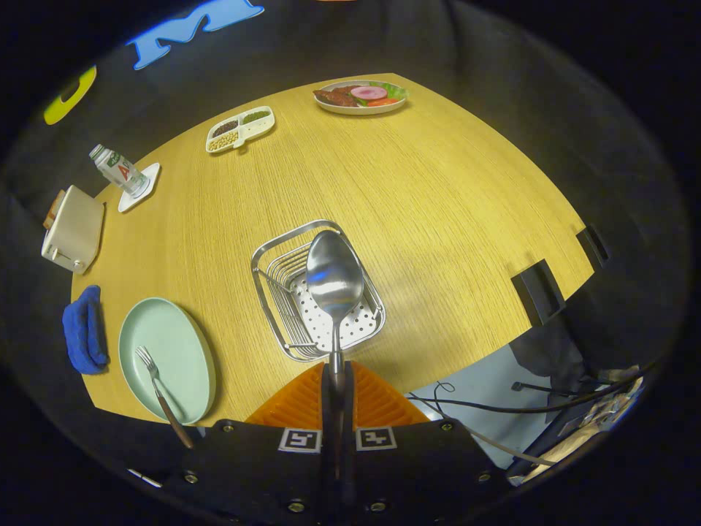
the fork at (x=162, y=394) z-depth: 20.2 centimeters.
farthest of the spot at (x=367, y=239) and the spot at (x=297, y=162): The spot at (x=297, y=162).
the spot at (x=154, y=210) observed depth: 34.1 centimeters.
estimated depth of the spot at (x=344, y=119): 38.3 centimeters.
closest to lens, the spot at (x=185, y=256) or the spot at (x=506, y=280): The spot at (x=506, y=280).
3D dist the fork at (x=162, y=394) to the spot at (x=506, y=280): 48.2 centimeters.
range the spot at (x=344, y=119) to the spot at (x=273, y=179): 20.8 centimeters.
